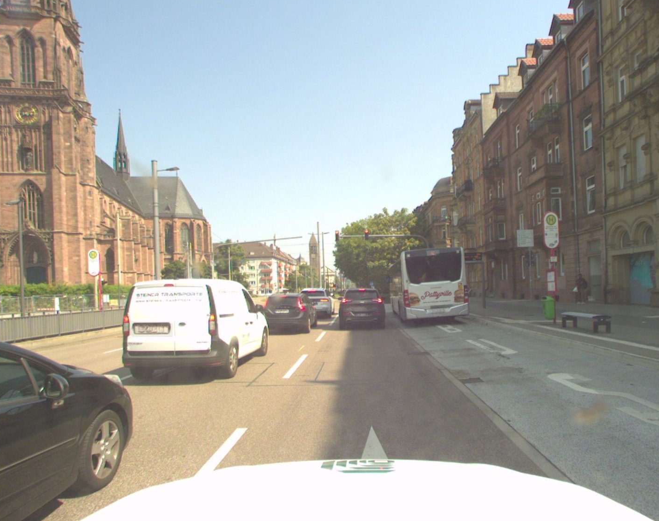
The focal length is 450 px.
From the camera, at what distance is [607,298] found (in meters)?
23.0

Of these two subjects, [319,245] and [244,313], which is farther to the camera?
[319,245]

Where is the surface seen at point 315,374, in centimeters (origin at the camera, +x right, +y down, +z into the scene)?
(-25, 210, 832)

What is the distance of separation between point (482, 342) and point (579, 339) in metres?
2.43

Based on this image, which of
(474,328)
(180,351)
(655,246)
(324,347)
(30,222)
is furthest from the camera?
(30,222)

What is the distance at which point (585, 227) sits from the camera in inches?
1008

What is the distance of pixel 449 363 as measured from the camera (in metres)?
9.05

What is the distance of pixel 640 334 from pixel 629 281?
1445cm

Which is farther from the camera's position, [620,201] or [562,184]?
[562,184]

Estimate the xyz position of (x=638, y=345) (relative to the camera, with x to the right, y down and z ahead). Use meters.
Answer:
(6.08, 1.65, 8.47)

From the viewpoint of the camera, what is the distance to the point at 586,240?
25.7m

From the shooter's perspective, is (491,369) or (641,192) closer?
(491,369)

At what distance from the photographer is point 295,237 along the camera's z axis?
34.9 meters

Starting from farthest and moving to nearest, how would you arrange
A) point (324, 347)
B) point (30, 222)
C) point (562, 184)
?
point (30, 222) > point (562, 184) > point (324, 347)

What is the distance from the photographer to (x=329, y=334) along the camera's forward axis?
1600 centimetres

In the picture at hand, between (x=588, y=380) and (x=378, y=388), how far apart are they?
313 centimetres

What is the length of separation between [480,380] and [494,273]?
132 ft

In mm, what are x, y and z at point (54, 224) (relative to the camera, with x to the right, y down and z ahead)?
(-40694, -5133, 69742)

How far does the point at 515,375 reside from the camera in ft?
23.7

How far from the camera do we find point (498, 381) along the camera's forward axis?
6.92 meters

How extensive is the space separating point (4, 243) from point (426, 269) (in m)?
72.6

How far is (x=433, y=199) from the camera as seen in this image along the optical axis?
7433cm

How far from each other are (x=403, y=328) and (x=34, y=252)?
72.4 meters
